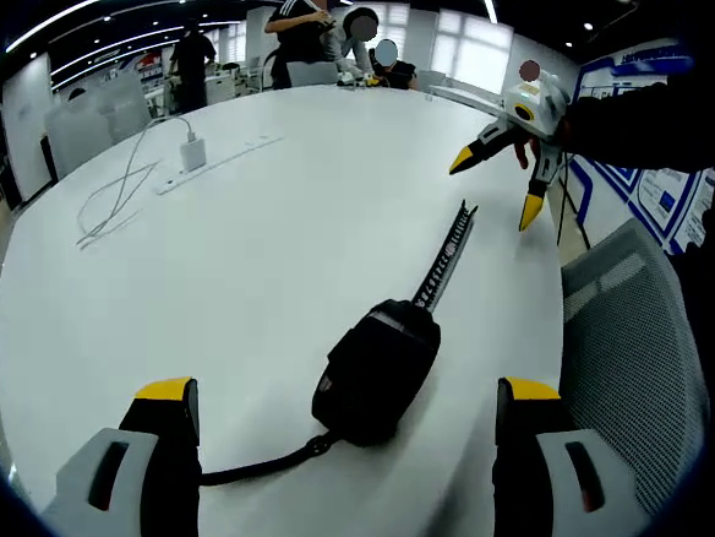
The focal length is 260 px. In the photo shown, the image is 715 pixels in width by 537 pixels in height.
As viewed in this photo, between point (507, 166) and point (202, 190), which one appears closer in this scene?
point (202, 190)

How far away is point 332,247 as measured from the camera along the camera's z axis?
0.920ft

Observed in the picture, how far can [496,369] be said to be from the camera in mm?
200

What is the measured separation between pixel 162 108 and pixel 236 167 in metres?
2.985

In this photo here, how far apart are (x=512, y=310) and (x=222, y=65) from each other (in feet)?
19.503

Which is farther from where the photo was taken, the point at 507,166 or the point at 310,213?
the point at 507,166

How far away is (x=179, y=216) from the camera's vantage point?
0.946 feet

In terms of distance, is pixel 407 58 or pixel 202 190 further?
pixel 407 58

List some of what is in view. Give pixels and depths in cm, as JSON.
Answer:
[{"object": "black tape measure case", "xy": [377, 370], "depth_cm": 10.6}, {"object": "thin black strap", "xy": [261, 468], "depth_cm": 11.5}]

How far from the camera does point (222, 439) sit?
134 millimetres

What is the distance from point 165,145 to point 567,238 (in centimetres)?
278.6

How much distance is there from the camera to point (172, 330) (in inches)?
7.19

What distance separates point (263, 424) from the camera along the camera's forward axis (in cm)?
14.9

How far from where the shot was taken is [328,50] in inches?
46.11

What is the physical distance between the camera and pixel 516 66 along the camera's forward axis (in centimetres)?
311.0

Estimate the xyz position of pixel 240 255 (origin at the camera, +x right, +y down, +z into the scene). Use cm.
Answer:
(-12.4, -1.3, 25.5)

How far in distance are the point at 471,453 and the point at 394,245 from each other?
0.228m

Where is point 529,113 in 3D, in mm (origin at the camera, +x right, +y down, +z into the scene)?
(207, -184, 218)
